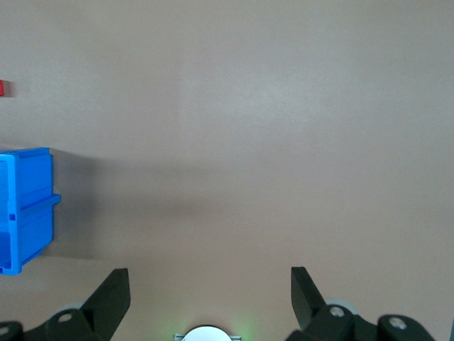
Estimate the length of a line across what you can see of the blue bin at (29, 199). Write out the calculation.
Actual size ≈ 24.5 cm
Opposite edges: (30, 149), (30, 260)
Size in the image = 260 - 149 = 111 px
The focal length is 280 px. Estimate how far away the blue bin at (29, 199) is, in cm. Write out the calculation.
Depth = focal length · actual size / size in the image = 280 · 24.5 / 111 = 61.8 cm
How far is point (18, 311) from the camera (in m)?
0.732
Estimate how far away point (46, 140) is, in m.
0.658
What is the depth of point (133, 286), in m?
0.726
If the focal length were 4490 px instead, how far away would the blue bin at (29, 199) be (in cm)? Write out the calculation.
Depth = focal length · actual size / size in the image = 4490 · 24.5 / 111 = 991.0 cm
